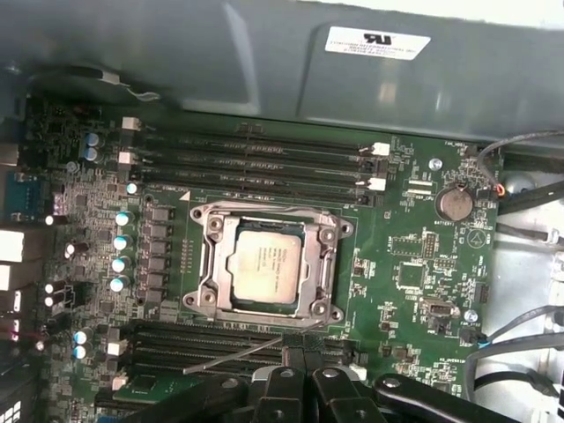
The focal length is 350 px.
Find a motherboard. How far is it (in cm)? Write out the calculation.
Location: (212, 233)
Endpoints: (45, 260), (485, 301)
Apparent size = sqrt((485 - 45)^2 + (301 - 260)^2) = 442 px
Actual size: about 28.8 cm
Depth = focal length * actual size / apparent size = 350 * 28.8 / 442 = 22.8 cm
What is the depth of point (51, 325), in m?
0.21
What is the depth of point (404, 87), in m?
0.15
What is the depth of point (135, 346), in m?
0.22
